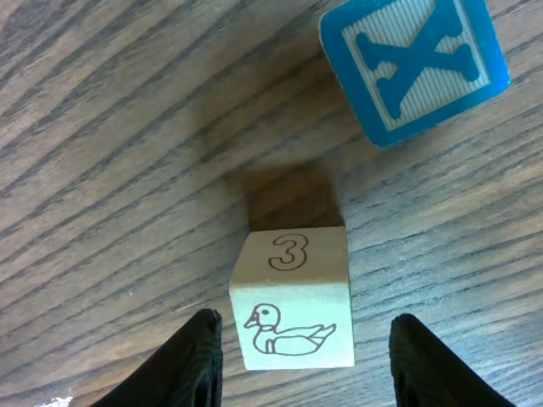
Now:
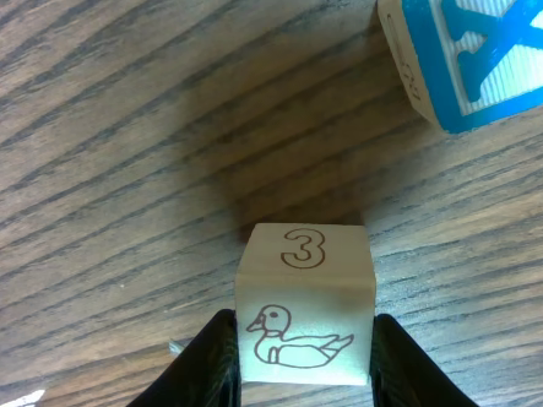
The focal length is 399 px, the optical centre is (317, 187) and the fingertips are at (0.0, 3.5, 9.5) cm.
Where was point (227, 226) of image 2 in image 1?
[215, 234]
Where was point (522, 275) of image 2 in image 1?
[486, 258]
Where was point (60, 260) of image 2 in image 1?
[76, 275]
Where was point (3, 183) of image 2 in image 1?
[21, 213]
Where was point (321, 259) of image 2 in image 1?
[303, 260]
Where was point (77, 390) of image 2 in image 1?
[103, 387]
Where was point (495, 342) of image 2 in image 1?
[469, 321]
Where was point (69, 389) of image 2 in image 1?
[96, 386]
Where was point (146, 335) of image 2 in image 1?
[157, 335]
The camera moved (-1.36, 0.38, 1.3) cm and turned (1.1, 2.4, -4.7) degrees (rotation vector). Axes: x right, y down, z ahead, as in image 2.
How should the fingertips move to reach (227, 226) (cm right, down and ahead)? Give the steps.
In image 1: (215, 234)
Lens distortion: small
With the camera's turn undone = (215, 234) rotated by (-1.1, -2.4, 4.7) degrees = (193, 233)
Disparity in x = 193 − 227 = -34 px
Pixels from centre = 193 − 317 = -124 px
Depth = (focal length × move right − pixels from centre × move ahead) / disparity = (399 × (-1.36) − (-124) × 1.3) / (-34) = (-542.64 − (-161.2)) / (-34) = -381.44 / (-34) = 11.2 cm
Right of the camera = (x − centre x) × depth / focal length = (227 − 317) × 11.2 / 399 = -2.5 cm
Down from the camera = (y − centre y) × depth / focal length = (226 − 187) × 11.2 / 399 = 1.1 cm
Offset = (right, down, depth) − fingertips = (-2.5, 1.1, 11.2) − (0.0, 3.5, 9.5) = (-2.5, -2.4, 1.7) cm
If I closed now, would that point be between the fingertips? no
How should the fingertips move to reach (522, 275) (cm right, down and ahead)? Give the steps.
In image 1: (486, 258)
Lens distortion: small
With the camera's turn undone = (486, 258) rotated by (-1.1, -2.4, 4.7) degrees = (461, 277)
Disparity in x = 461 − 522 = -61 px
Pixels from centre = 461 − 317 = 144 px
Depth = (focal length × move right − pixels from centre × move ahead) / disparity = (399 × (-1.36) − 144 × 1.3) / (-61) = (-542.64 − 187.2) / (-61) = -729.84 / (-61) = 12.0 cm
Right of the camera = (x − centre x) × depth / focal length = (522 − 317) × 12.0 / 399 = 6.2 cm
Down from the camera = (y − centre y) × depth / focal length = (275 − 187) × 12.0 / 399 = 2.6 cm
Offset = (right, down, depth) − fingertips = (6.2, 2.6, 12.0) − (0.0, 3.5, 9.5) = (6.2, -0.9, 2.5) cm
If I closed now, would that point be between the fingertips? no
